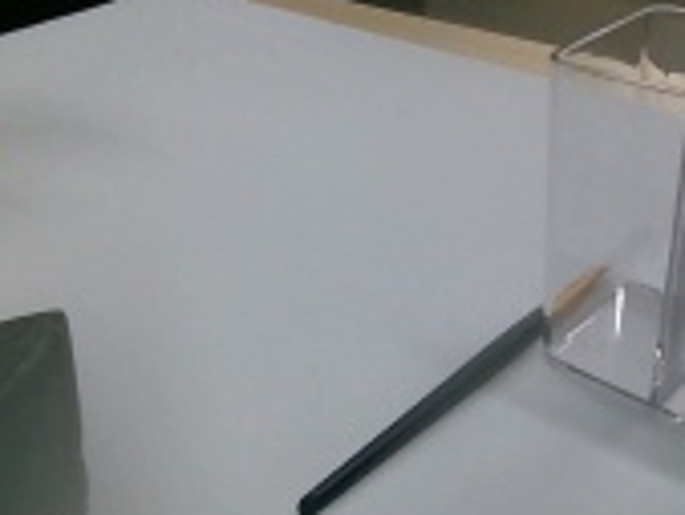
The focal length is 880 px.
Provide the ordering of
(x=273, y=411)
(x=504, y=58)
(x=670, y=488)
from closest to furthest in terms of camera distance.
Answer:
(x=670, y=488) → (x=273, y=411) → (x=504, y=58)

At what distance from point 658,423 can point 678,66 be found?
0.353ft

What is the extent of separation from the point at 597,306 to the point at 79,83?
1.254 ft

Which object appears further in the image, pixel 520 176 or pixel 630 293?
pixel 520 176

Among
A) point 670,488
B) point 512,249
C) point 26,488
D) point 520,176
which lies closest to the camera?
point 26,488

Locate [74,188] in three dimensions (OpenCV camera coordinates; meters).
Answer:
(-0.122, -0.031, 0.419)

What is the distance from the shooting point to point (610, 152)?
0.228 meters

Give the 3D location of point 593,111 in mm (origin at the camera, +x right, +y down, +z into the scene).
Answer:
(66, -38, 226)

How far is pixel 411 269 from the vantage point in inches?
13.24

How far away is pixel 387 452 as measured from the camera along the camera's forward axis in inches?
9.83

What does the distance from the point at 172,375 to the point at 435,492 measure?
101 millimetres

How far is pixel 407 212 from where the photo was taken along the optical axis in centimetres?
37.4

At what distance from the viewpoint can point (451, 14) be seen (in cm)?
191.4

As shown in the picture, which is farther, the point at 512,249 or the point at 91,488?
the point at 512,249

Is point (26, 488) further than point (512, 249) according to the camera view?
No

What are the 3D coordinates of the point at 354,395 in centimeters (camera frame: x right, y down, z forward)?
(0.4, 4.3, 27.6)

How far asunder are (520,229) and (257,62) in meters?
0.253

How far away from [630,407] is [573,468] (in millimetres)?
32

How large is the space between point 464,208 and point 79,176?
0.185 m

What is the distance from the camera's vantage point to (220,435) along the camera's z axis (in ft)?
0.876

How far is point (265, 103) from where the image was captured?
19.24 inches

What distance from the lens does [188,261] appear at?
35.4 centimetres

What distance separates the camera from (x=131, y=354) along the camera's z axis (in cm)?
30.6
